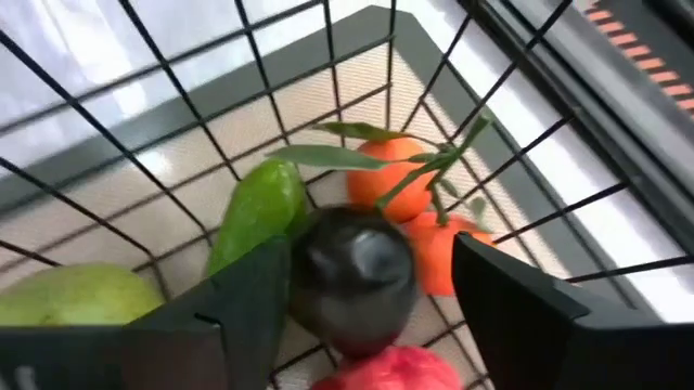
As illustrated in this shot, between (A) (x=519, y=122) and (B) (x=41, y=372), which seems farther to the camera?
(A) (x=519, y=122)

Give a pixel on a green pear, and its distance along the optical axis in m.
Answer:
(75,298), 0.111 m

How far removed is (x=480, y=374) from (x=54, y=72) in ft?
0.96

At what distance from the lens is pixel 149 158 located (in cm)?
19.6

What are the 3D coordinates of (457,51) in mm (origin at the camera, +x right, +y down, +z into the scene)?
(72, -91, 226)

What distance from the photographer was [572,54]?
0.21m

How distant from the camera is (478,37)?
0.757 ft

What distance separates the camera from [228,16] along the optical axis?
0.23 meters

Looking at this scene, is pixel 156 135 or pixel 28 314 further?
pixel 156 135

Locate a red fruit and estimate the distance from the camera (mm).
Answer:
(373,367), 118 mm

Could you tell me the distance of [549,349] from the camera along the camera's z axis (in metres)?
0.06

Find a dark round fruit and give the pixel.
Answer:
(352, 275)

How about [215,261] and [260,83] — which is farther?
[260,83]

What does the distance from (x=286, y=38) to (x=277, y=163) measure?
0.10 metres

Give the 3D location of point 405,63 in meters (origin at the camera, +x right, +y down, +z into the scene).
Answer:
(0.038, -0.081, 0.222)

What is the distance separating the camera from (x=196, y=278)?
0.18 m

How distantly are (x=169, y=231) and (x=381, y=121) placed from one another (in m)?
0.13

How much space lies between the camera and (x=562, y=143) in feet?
0.68

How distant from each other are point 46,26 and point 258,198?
197mm

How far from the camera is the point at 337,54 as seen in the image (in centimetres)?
22.2

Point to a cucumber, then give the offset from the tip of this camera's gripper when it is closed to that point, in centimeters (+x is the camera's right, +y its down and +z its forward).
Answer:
[260,211], offset (-4.7, -1.0, 4.3)
